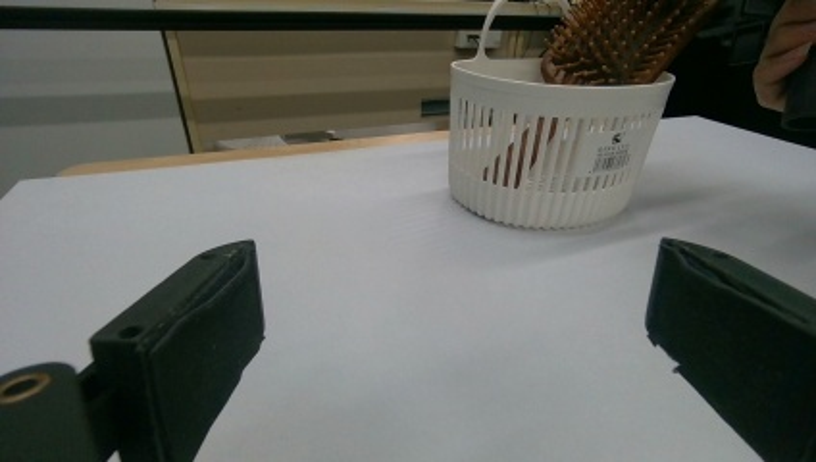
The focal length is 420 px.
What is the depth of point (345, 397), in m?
0.17
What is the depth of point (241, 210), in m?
0.32
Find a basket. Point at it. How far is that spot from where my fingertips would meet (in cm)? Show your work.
Where the fingertips would meet: at (444, 259), depth ≈ 11.4 cm
Basket: at (551, 141), depth ≈ 26.2 cm
Ahead = object depth - fingertip depth = 26.2 - 11.4 = 14.8 cm
Right of the fingertips ≈ 8.0 cm
Down from the fingertips ≈ -6.4 cm
Straight-line distance = √(ahead² + right² + down²) = √(14.8² + 8.0² + (-6.4)²) = 18.0 cm
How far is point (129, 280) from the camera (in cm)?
23.6
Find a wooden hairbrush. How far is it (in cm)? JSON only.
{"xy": [616, 43], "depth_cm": 29.2}
